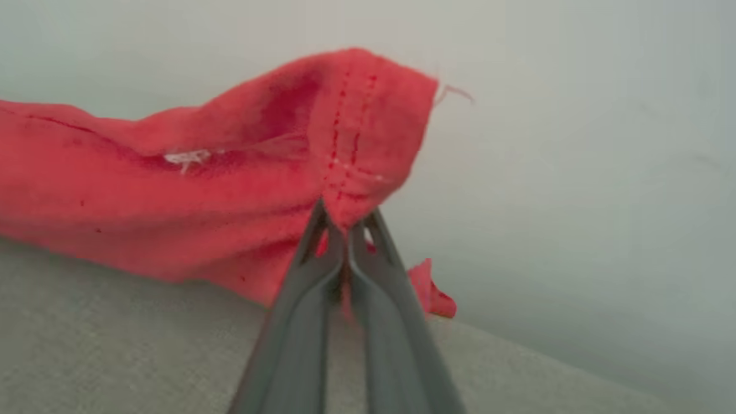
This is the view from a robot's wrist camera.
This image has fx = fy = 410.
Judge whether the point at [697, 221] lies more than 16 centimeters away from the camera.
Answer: Yes.
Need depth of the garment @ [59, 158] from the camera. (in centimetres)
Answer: 16.3 centimeters.
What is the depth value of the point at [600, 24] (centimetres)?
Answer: 25.5 centimeters.
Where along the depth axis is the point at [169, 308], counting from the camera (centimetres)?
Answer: 24.5 centimeters.
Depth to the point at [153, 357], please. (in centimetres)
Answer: 21.8 centimeters.
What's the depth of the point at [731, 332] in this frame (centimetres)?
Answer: 36.0 centimeters.
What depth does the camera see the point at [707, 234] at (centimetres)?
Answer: 31.5 centimeters.
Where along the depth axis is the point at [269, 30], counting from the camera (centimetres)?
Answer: 32.8 centimeters.
